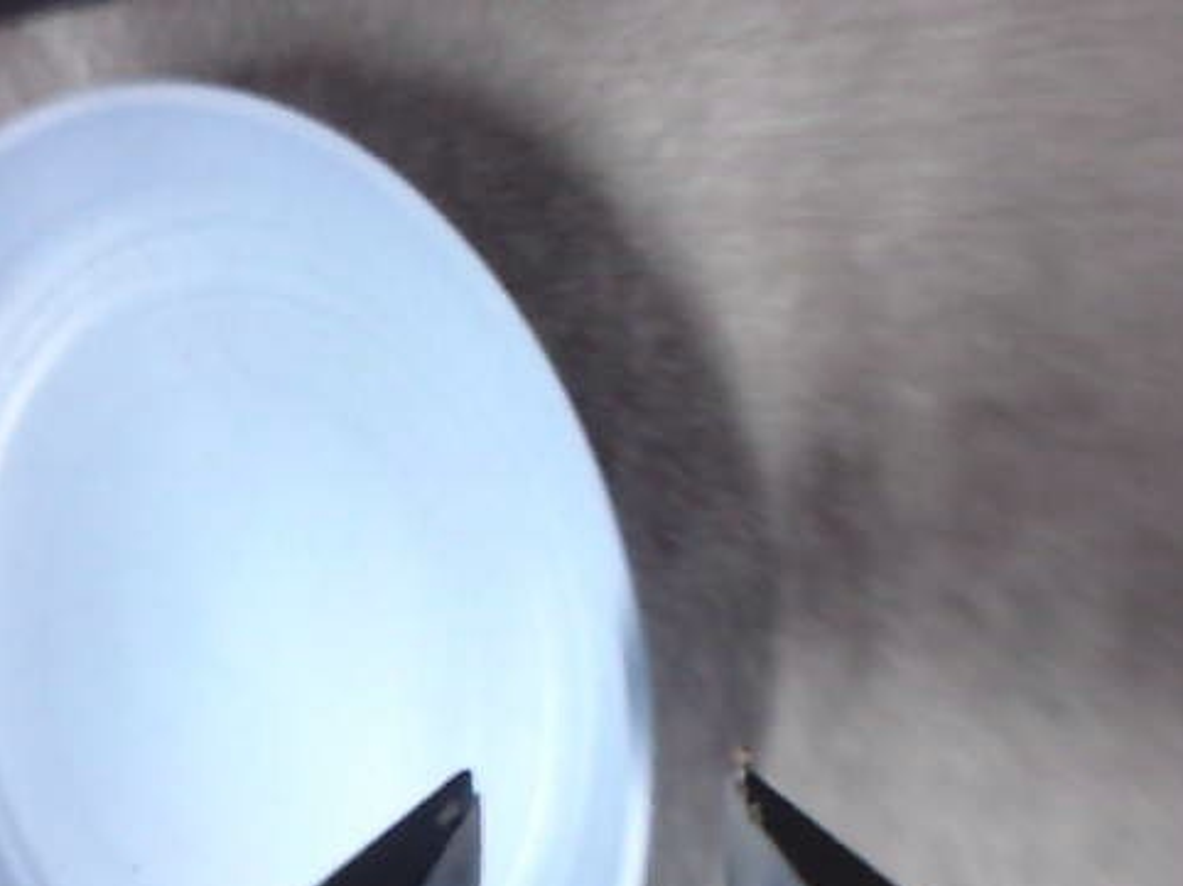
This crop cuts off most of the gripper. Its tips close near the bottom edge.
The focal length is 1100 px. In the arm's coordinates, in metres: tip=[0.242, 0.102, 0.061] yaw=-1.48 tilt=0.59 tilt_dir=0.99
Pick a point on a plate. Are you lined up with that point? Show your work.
Plate: at (209, 528)
Spot straight below the gripper: (768, 775)
Offset right in the picture ≈ -0.107 m
Offset up in the picture ≈ 0.038 m
Picture right, in the arm's axes = (cos(yaw), sin(yaw)) = (cos(-1.48), sin(-1.48)) = (0.091, -0.996)
Picture up, in the arm's axes = (-sin(yaw), cos(yaw)) = (0.996, 0.091)
Move = offset right × picture right + offset up × picture up = -0.107 × (0.091, -0.996) + 0.038 × (0.996, 0.091) = (0.028, 0.110) m
Target = tip + move = (0.242, 0.102) + (0.028, 0.110) = (0.270, 0.212) m
Length of the move = √(0.028² + 0.110²) = 0.114 m
Lined up (within 0.02 m)? 0.114 ≥ 0.02, so no
